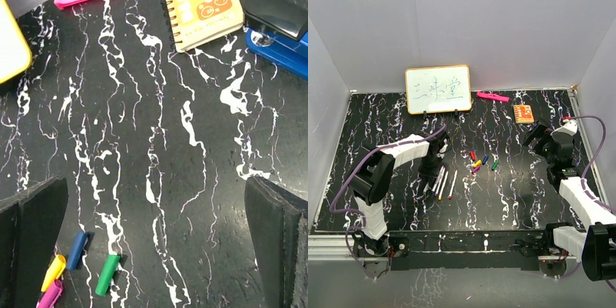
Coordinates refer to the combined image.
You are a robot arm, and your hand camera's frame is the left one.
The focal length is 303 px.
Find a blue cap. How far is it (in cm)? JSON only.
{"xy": [78, 249], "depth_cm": 32.5}
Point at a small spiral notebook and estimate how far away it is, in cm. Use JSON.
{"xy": [204, 3], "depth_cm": 34.2}
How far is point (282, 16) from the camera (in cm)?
24.8
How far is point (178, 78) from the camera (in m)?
0.342
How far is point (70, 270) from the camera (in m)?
0.324
